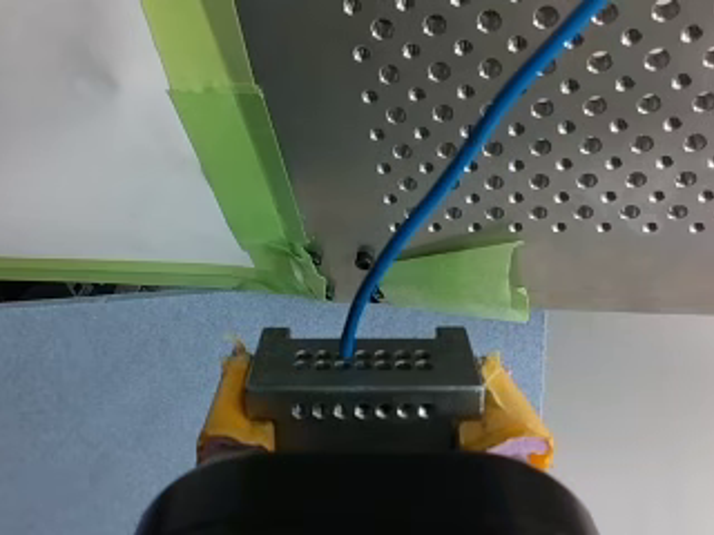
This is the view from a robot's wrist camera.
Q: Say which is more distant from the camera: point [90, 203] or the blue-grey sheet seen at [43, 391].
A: The blue-grey sheet seen at [43, 391].
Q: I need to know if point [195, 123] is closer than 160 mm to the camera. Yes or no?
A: No.
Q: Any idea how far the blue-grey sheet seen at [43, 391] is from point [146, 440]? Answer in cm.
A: Approximately 8.5 cm.
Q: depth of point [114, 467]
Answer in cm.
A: Approximately 54.6 cm.
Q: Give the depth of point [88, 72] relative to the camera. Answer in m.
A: Approximately 0.310 m.
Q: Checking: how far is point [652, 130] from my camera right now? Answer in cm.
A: Approximately 28.0 cm.
